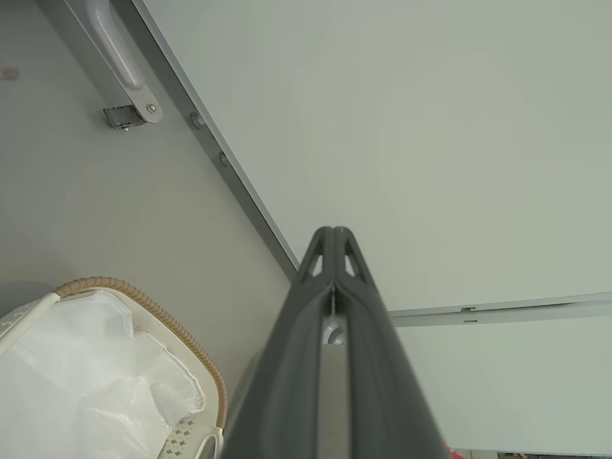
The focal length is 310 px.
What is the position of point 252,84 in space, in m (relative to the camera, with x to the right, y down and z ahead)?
(-0.099, -0.270, 0.575)

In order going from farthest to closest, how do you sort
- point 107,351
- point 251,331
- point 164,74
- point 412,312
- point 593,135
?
point 412,312
point 251,331
point 164,74
point 593,135
point 107,351

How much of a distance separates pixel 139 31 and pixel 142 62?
6.8cm

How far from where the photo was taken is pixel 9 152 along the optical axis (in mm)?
406

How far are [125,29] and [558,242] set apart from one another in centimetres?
96.8

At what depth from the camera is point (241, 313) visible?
746 millimetres

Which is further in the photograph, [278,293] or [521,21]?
[278,293]

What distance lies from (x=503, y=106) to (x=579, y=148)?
15.5 centimetres

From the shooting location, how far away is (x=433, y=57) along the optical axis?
468 mm

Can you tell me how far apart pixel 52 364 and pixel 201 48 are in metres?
0.527

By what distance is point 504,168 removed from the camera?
54.9 cm

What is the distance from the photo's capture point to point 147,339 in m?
0.413

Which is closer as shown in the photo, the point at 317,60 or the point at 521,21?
the point at 521,21

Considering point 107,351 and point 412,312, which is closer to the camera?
point 107,351

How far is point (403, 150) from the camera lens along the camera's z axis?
58.1 cm

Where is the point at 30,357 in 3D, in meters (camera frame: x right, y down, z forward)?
(-0.302, 0.141, 0.348)

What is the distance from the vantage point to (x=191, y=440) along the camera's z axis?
43.9cm

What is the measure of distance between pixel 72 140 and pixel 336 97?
42.8cm

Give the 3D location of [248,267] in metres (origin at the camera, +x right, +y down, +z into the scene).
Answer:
(-0.141, 0.095, 0.799)

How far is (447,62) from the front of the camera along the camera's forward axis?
1.526 feet

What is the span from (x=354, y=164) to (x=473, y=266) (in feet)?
1.267

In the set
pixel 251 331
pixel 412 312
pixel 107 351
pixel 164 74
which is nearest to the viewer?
pixel 107 351

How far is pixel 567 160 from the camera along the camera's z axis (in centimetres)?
50.7
